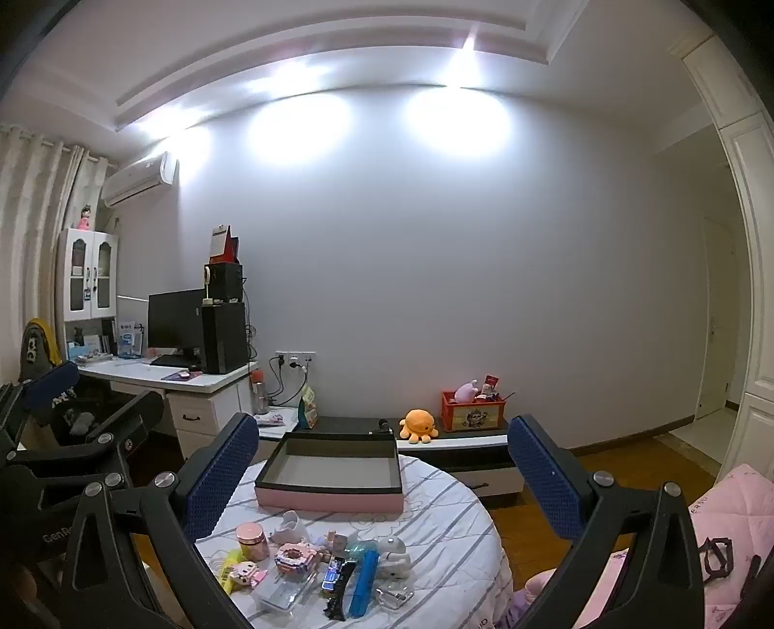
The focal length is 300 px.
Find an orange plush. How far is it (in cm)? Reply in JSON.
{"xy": [417, 424], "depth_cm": 138.7}
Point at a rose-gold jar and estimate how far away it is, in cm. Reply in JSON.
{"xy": [251, 536], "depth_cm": 33.2}
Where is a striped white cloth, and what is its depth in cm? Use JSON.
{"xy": [460, 579], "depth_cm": 29.6}
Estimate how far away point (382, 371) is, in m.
1.673
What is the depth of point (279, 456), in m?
0.619
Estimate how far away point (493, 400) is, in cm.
150.0
